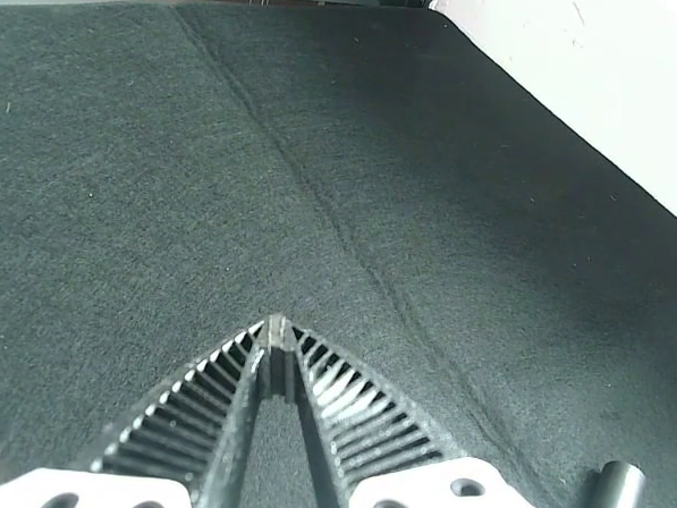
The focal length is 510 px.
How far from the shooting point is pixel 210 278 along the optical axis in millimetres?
224

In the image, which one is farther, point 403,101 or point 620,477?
point 403,101

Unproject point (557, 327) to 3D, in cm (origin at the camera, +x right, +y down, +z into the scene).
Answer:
(11.5, 3.9, 27.2)

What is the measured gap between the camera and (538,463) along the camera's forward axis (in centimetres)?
21.8

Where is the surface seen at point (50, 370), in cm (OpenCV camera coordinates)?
(-10.2, 4.1, 18.0)

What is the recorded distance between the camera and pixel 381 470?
8.2 centimetres

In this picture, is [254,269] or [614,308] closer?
[254,269]

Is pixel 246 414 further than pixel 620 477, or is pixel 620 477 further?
pixel 620 477

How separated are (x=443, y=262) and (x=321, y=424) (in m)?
0.195

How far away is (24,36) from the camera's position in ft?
0.938

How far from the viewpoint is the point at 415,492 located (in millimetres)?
74

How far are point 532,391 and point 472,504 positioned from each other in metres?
0.185

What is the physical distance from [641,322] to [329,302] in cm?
18.9

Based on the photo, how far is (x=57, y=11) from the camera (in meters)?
0.311

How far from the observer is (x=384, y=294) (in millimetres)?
249

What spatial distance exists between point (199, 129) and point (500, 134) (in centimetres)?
22.5

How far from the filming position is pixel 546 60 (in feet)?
1.629
